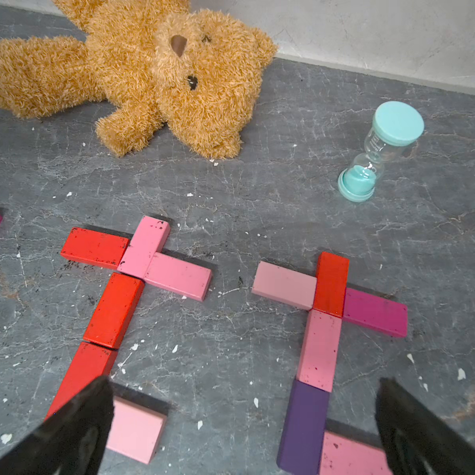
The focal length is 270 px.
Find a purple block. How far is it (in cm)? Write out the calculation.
Location: (304, 424)
Opposite edges: (283, 424), (324, 432)
Apparent span = sqrt((324 - 283)^2 + (432 - 424)^2) = 42 px
True span: about 3.3 cm
Depth = focal length * true span / apparent span = 270 * 3.3 / 42 = 21.2 cm
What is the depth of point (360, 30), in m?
0.396
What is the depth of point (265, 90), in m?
0.386
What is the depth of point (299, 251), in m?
0.291
